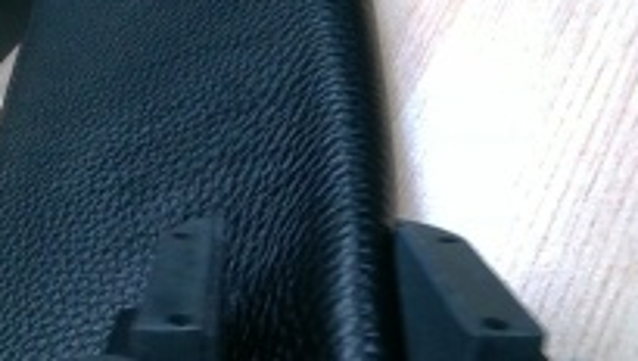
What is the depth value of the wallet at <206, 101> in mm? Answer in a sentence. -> The z-distance from the camera to the wallet at <206, 101> is 139 mm.
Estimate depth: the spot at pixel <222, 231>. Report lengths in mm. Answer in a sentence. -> The camera is separated from the spot at pixel <222, 231> by 99 mm.
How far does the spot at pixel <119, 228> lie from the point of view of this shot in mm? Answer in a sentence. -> The spot at pixel <119, 228> lies at roughly 120 mm from the camera.
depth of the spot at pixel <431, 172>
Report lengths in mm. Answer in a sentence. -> Along the camera's viewing axis, the spot at pixel <431, 172> is 136 mm out.
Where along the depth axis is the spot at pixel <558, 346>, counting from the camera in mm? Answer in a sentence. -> From the viewpoint of this photo, the spot at pixel <558, 346> is 109 mm away.
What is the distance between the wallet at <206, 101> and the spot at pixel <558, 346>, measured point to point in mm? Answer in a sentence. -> The distance separating the wallet at <206, 101> and the spot at pixel <558, 346> is roughly 80 mm.
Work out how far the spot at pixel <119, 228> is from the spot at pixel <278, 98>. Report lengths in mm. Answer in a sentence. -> The straight-line distance between the spot at pixel <119, 228> and the spot at pixel <278, 98> is 39 mm.
